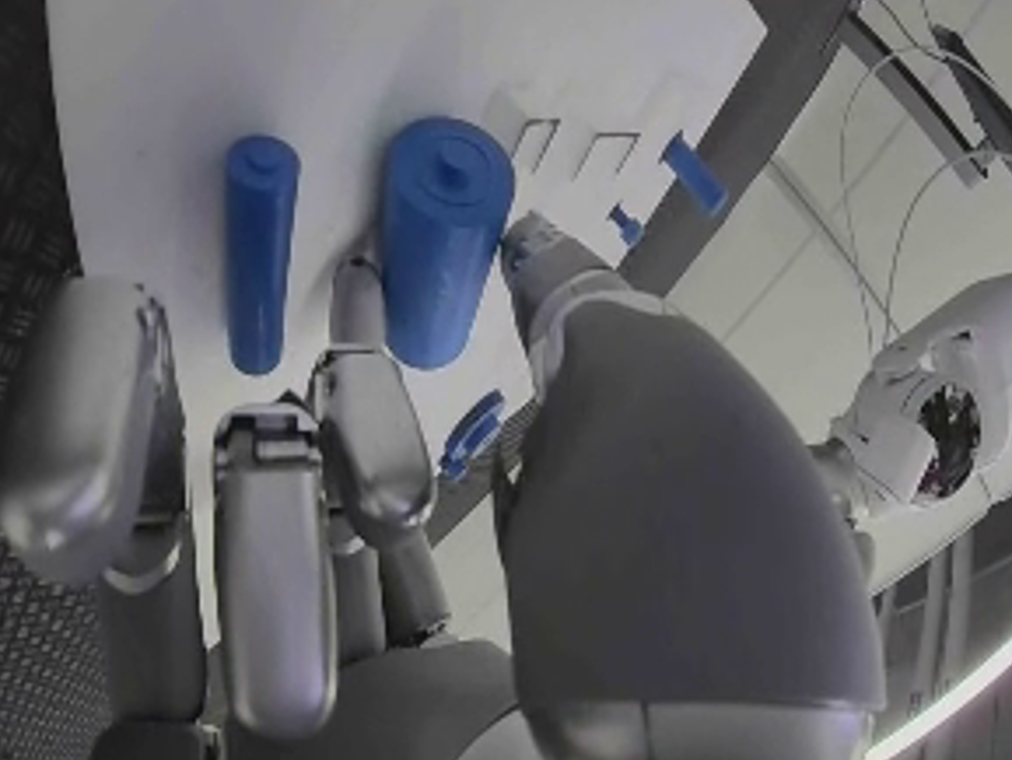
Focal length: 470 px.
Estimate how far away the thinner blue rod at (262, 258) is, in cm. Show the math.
Actual span ≈ 4.7 cm
Endpoints: (262, 138), (262, 372)
Apparent span = 372 - 138 = 234 px
Distance = focal length * actual span / apparent span = 470 * 4.7 / 234 = 9.4 cm
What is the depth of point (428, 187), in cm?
10.9
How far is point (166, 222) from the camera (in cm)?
8.4
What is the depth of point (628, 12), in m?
0.146
